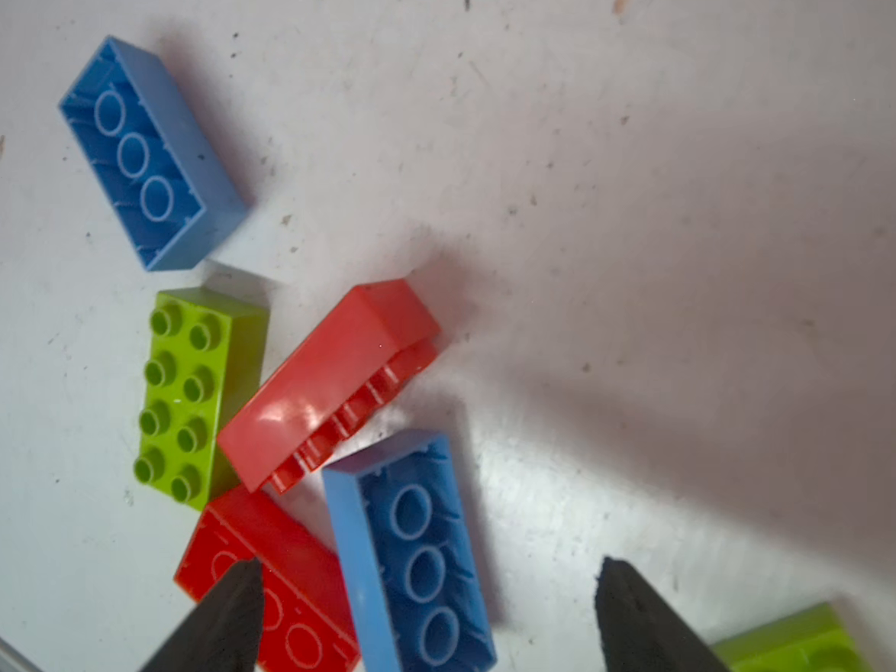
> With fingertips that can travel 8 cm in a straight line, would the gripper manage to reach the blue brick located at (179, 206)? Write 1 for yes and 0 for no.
0
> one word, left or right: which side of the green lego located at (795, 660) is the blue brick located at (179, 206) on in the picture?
left
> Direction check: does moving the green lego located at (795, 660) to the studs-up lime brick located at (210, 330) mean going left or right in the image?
left
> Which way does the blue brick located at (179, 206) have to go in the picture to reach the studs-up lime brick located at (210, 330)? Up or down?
down
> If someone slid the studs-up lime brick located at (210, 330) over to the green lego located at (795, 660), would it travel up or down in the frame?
down
